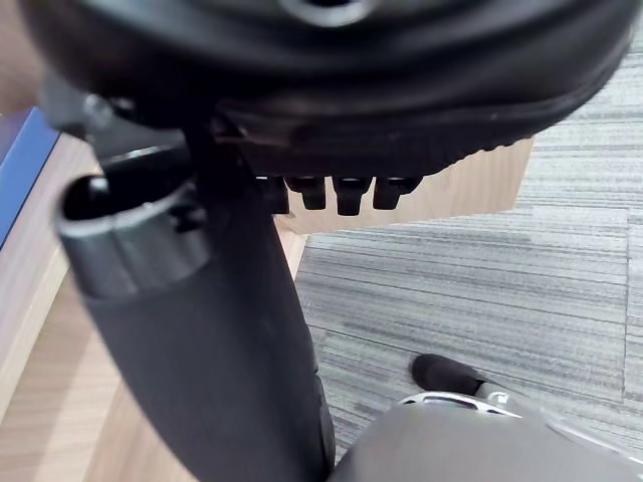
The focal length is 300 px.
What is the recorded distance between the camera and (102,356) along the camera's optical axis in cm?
66.7

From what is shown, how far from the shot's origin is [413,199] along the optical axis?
0.532m

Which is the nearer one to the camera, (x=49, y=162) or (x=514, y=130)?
(x=514, y=130)

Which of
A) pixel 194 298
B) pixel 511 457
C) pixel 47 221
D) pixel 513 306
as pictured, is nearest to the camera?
pixel 194 298

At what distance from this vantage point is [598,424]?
441 millimetres

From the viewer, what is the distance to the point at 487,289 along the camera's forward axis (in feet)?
1.849

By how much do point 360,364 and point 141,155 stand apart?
0.616m

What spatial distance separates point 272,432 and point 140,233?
0.048 m

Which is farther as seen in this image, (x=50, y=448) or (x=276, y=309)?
(x=50, y=448)

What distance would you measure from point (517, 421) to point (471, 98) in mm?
113

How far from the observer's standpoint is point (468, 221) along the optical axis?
619 millimetres

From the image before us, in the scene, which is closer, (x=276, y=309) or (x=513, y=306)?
(x=276, y=309)

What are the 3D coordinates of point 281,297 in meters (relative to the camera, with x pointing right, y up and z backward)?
(-0.010, -0.011, -0.064)

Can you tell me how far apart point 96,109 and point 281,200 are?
6.8cm

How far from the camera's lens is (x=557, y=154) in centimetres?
59.7

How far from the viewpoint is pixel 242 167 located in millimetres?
61

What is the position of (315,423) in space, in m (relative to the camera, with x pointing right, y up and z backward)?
(-0.003, -0.043, -0.073)

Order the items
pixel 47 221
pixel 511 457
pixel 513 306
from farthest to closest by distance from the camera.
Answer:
pixel 513 306 > pixel 47 221 > pixel 511 457

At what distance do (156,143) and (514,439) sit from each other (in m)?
0.118

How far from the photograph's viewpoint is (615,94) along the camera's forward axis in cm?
59.3

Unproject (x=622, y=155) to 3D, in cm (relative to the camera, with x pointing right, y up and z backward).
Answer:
(54.4, 16.5, -55.3)

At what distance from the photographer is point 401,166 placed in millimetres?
75

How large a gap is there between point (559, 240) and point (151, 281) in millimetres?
668
